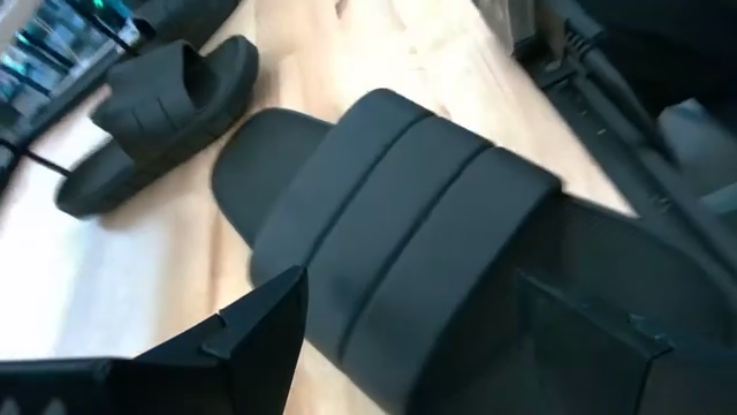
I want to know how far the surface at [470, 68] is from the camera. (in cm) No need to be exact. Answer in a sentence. The surface at [470, 68] has a depth from the camera of 23 centimeters.
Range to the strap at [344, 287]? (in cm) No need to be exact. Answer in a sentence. The estimated depth of the strap at [344, 287] from the camera is 13 centimeters.
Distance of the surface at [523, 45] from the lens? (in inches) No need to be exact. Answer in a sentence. The depth of the surface at [523, 45] is 8 inches.
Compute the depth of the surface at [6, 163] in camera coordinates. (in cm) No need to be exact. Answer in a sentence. The z-distance from the camera to the surface at [6, 163] is 64 centimeters.
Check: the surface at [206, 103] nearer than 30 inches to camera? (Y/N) Y.
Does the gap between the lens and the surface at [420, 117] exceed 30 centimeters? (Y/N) N.
